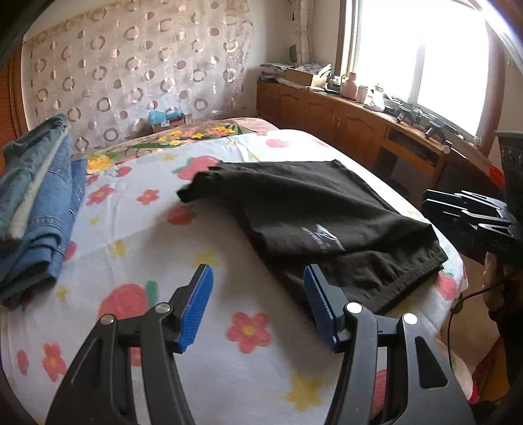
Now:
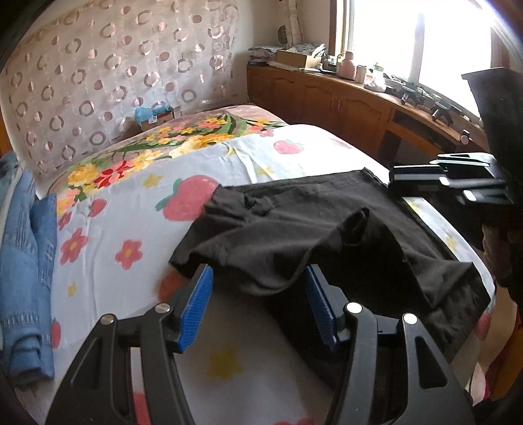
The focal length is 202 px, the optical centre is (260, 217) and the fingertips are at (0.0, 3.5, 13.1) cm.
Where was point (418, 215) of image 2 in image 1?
[377, 193]
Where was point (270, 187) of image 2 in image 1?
[257, 164]
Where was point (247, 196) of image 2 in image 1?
[239, 166]
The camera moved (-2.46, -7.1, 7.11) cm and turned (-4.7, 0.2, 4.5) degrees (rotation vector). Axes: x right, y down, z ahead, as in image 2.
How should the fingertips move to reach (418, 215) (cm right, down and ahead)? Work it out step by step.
Same point in image 1: (377, 193)
Lens distortion: too large to triangulate
Depth ≈ 19.1 cm
Right of the camera ≈ 19.5 cm
Down from the camera ≈ -0.2 cm
Offset = (right, down, depth) - fingertips = (19.5, -0.2, 19.1) - (0.0, 3.5, 13.1) = (19.5, -3.7, 6.0) cm
Would the fingertips close on that exact spot? no
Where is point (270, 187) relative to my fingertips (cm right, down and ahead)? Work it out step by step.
Same point in image 1: (257, 164)
Lens distortion: small
With the camera's turn undone = (257, 164) rotated by (4.7, -0.2, -4.5) degrees = (251, 146)
Disparity in y = 146 - 187 = -41 px
Pixels from centre = 146 - 217 = -71 px
Depth = (focal length × move down - pixels from centre × move ahead) / disparity = (202 × (-7.1) - (-71) × 7.11) / (-41) = (-1434.2 - (-504.81)) / (-41) = -929.39 / (-41) = 22.7 cm
Right of the camera = (x - centre x) × depth / focal length = (270 - 260) × 22.7 / 202 = 1.1 cm
Down from the camera = (y - centre y) × depth / focal length = (187 - 217) × 22.7 / 202 = -3.4 cm
Offset = (right, down, depth) - fingertips = (1.1, -3.4, 22.7) - (0.0, 3.5, 13.1) = (1.1, -6.9, 9.6) cm
Would the fingertips close on that exact spot? no
